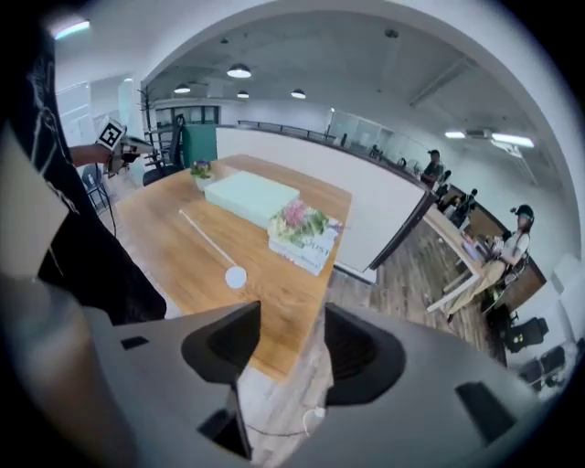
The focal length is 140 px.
(1) I want to know how far the case near x=235, y=278 is from point x=252, y=131. In meters, please. Leave out the unit.
Solution: 1.145
(2) Range to the case near x=235, y=278, in meters? Leave out the unit.
Solution: 0.320
(3) Tell me which of point x=252, y=131 and point x=271, y=223 is more distant from the lens.
Solution: point x=252, y=131
(4) I need to know which is nearer the camera, point x=332, y=282 or point x=313, y=132.
Solution: point x=332, y=282
